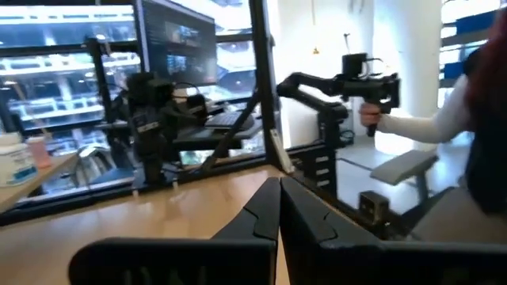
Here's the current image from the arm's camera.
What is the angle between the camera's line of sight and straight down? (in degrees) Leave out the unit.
74
